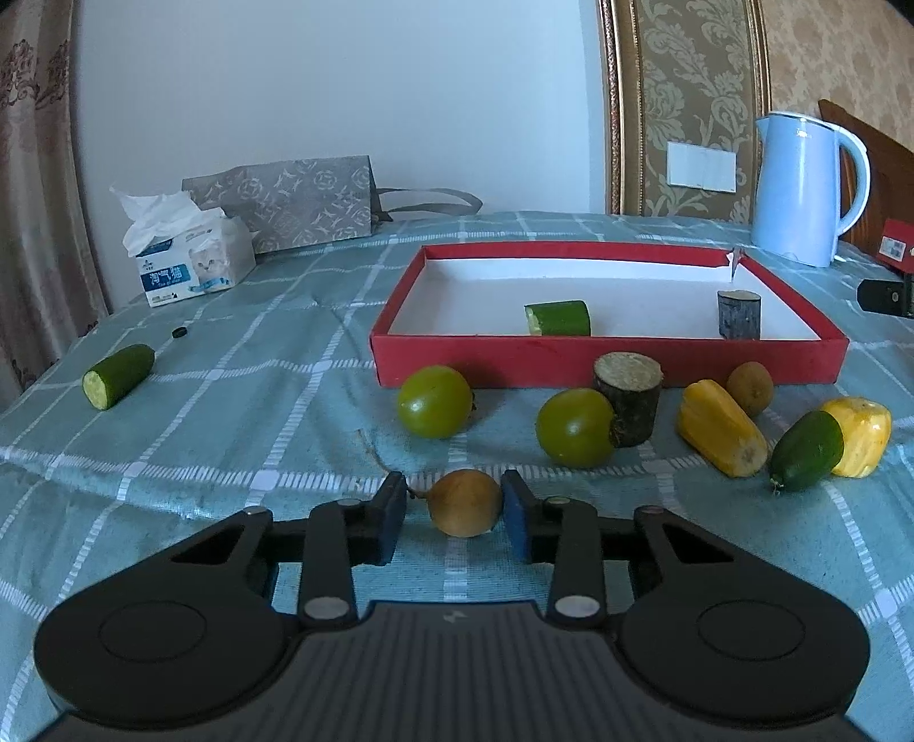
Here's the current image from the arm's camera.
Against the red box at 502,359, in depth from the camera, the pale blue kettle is farther.
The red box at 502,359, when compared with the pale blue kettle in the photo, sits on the left.
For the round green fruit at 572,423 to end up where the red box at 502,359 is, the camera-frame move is 22 millimetres left, 29 millimetres up and 57 millimetres forward.
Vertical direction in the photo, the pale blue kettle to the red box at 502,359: down.
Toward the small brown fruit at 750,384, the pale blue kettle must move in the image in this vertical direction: down.
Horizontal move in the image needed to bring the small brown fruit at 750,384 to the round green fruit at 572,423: left.
